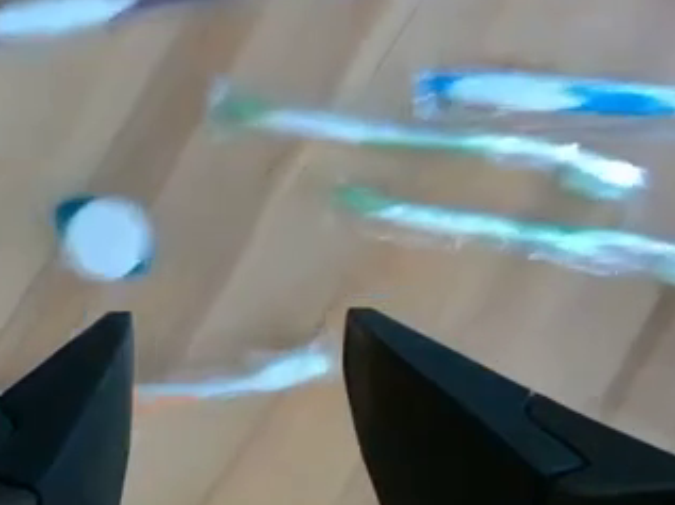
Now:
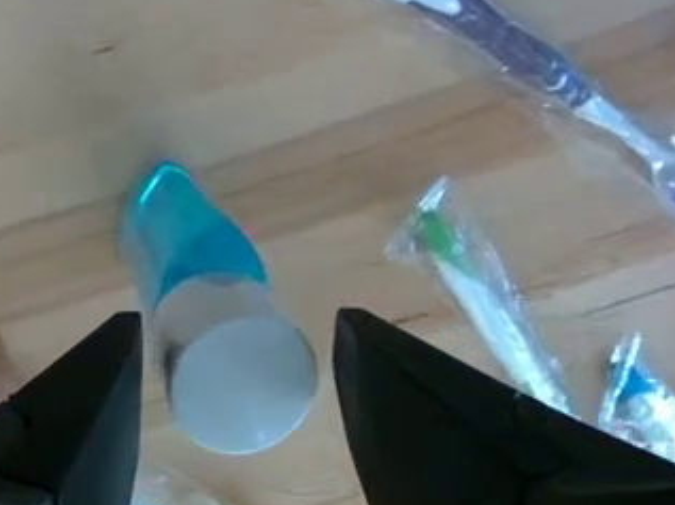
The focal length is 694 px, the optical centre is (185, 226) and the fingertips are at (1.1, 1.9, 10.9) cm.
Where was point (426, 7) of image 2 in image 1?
[127, 10]
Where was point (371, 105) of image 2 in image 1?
[145, 78]
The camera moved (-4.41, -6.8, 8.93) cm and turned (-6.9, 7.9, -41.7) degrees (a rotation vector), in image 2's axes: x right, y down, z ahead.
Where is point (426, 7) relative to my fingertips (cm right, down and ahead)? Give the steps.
In image 1: (127, 10)
Lens distortion: small
Corrected for the turn = (127, 10) rotated by (6.9, -7.9, 41.7) degrees = (231, -97)
Disparity in x = 231 - 426 = -195 px
Pixels from centre = 231 - 185 = 46 px
Depth = (focal length * move right - pixels from centre * move ahead) / disparity = (694 * (-4.41) - 46 * 8.93) / (-195) = (-3060.54 - 410.78) / (-195) = -3471.32 / (-195) = 17.8 cm
Right of the camera = (x - centre x) * depth / focal length = (426 - 185) * 17.8 / 694 = 6.2 cm
Down from the camera = (y - centre y) * depth / focal length = (7 - 226) * 17.8 / 694 = -5.6 cm
Offset = (right, down, depth) - fingertips = (6.2, -5.6, 17.8) - (1.1, 1.9, 10.9) = (5.1, -7.5, 6.9) cm
Between the fingers? no
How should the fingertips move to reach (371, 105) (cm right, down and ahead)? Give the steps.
In image 1: (145, 78)
Lens distortion: small
Corrected for the turn = (145, 78) rotated by (6.9, -7.9, 41.7) degrees = (197, -29)
Disparity in x = 197 - 371 = -174 px
Pixels from centre = 197 - 185 = 12 px
Depth = (focal length * move right - pixels from centre * move ahead) / disparity = (694 * (-4.41) - 12 * 8.93) / (-174) = (-3060.54 - 107.16) / (-174) = -3167.7 / (-174) = 18.2 cm
Right of the camera = (x - centre x) * depth / focal length = (371 - 185) * 18.2 / 694 = 4.9 cm
Down from the camera = (y - centre y) * depth / focal length = (105 - 226) * 18.2 / 694 = -3.2 cm
Offset = (right, down, depth) - fingertips = (4.9, -3.2, 18.2) - (1.1, 1.9, 10.9) = (3.8, -5.1, 7.3) cm
Between the fingers? no
